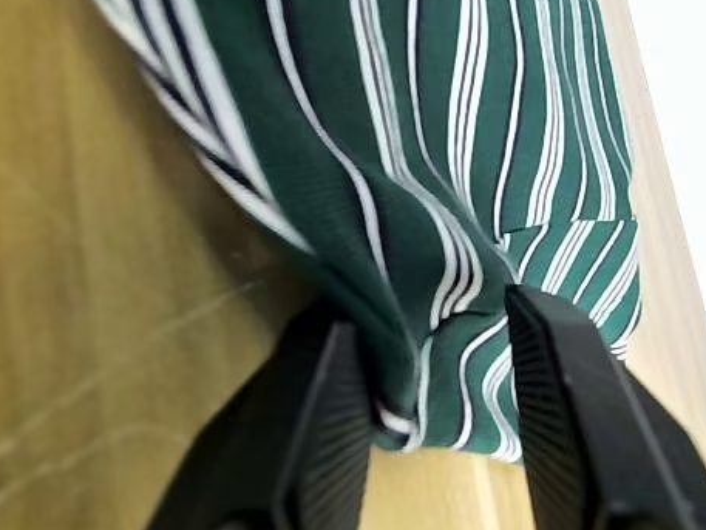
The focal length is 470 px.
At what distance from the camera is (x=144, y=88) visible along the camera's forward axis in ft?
0.263

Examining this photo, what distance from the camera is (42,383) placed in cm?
6.4

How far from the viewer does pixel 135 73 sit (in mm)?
80

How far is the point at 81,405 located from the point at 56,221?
2.5 cm

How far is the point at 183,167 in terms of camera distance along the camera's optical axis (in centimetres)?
8.3

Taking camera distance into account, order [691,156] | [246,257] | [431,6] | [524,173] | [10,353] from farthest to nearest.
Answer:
[691,156] > [524,173] > [431,6] > [246,257] > [10,353]

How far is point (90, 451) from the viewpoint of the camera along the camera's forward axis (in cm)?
6.7

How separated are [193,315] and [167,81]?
39mm

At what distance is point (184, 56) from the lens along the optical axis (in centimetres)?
8.0

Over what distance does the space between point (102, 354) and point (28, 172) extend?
27mm

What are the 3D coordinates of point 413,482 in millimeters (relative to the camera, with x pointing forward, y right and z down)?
(109, 14, 51)

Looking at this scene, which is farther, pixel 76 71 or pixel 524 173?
pixel 524 173

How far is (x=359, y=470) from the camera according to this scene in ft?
0.261

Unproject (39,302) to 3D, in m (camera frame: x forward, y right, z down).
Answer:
(0.065, -0.041, 0.005)

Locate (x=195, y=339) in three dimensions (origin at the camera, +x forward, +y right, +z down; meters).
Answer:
(0.080, -0.026, 0.012)

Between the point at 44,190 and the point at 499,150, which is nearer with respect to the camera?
the point at 44,190

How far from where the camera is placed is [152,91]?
0.081 metres

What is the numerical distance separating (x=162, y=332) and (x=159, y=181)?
25 mm

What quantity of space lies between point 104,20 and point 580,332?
9.0 centimetres

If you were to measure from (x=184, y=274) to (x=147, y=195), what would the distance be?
0.014 m

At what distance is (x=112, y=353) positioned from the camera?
2.79 inches

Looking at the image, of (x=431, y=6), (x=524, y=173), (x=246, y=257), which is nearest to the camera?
(x=246, y=257)
